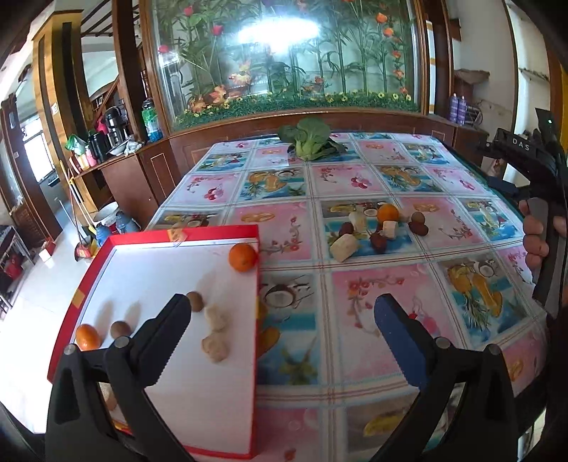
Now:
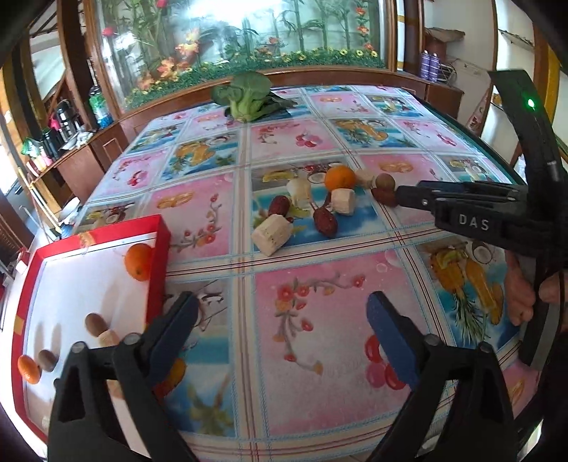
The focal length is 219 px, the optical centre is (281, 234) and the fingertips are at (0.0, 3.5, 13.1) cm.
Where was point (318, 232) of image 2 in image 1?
[373, 249]
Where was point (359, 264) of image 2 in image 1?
[400, 270]
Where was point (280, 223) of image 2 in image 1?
[352, 239]
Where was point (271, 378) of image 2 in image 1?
[345, 339]
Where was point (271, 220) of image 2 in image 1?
[345, 237]
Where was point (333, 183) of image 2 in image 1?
[383, 217]
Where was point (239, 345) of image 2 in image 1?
[323, 317]
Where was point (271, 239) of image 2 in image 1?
[347, 249]
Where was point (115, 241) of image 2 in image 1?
[207, 241]
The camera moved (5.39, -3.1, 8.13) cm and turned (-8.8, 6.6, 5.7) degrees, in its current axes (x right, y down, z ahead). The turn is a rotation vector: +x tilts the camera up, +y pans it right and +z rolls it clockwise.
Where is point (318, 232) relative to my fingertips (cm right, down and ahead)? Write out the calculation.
Match in image 1: (373, 249)
Lens distortion: too large to triangulate
Depth: about 19.7 cm
Right of the camera = (x - centre x) * depth / focal length = (318 - 281) * 19.7 / 219 = 3.3 cm
Down from the camera = (y - centre y) * depth / focal length = (232 - 234) * 19.7 / 219 = -0.2 cm
Offset = (right, down, depth) - fingertips = (3.3, -0.2, 19.7) - (0.0, 3.5, 13.1) = (3.3, -3.7, 6.6) cm
Between the fingers? no
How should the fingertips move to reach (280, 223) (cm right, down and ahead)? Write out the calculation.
Match in image 1: (352, 239)
Lens distortion: too large to triangulate
Depth: about 17.9 cm
Right of the camera = (x - centre x) * depth / focal length = (280 - 281) * 17.9 / 219 = -0.1 cm
Down from the camera = (y - centre y) * depth / focal length = (223 - 234) * 17.9 / 219 = -0.9 cm
Offset = (right, down, depth) - fingertips = (-0.1, -0.9, 17.9) - (0.0, 3.5, 13.1) = (-0.1, -4.4, 4.8) cm
Between the fingers? no
